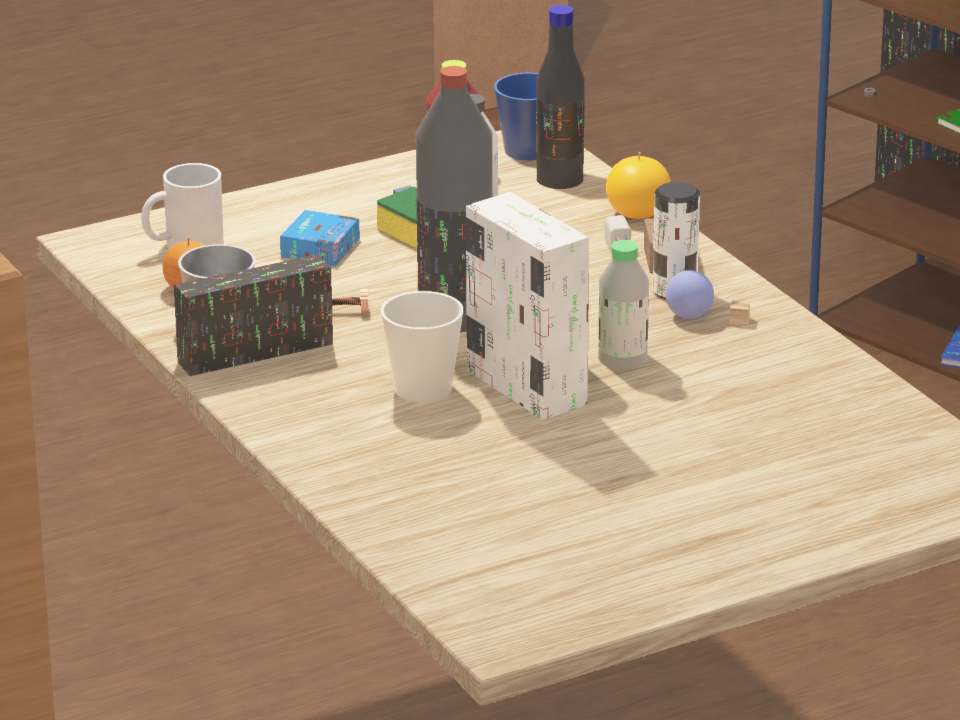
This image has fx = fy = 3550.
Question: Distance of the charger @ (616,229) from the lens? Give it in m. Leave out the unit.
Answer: 4.29

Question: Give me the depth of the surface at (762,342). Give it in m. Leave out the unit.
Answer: 4.10

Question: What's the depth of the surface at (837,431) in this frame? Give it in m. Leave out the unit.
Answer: 3.92

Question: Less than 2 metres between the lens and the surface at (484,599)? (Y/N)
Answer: N

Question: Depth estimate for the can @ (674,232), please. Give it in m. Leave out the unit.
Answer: 4.15

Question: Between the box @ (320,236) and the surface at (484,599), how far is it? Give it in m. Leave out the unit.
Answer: 0.81

